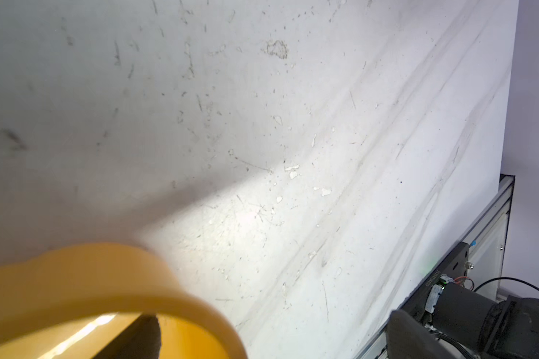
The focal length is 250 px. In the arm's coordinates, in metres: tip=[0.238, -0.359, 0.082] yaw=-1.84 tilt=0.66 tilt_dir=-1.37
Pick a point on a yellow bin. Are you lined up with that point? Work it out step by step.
Yellow bin: at (58, 351)
Going straight down, the gripper lands at: (218, 259)
Offset right in the image ~ -0.075 m
Offset up in the image ~ -0.021 m
Image right, in the arm's axes = (cos(yaw), sin(yaw)) = (cos(-1.84), sin(-1.84)) = (-0.266, -0.964)
Image up, in the arm's axes = (-sin(yaw), cos(yaw)) = (0.964, -0.266)
Move = offset right * image right + offset up * image up = -0.075 * (-0.266, -0.964) + (-0.021) * (0.964, -0.266) = (0.000, 0.078) m
New position = tip + move = (0.238, -0.359) + (0.000, 0.078) = (0.238, -0.281) m
Distance to move = sqrt(0.000**2 + 0.078**2) = 0.078 m
Lined up (within 0.02 m)? 0.078 >= 0.02, so no
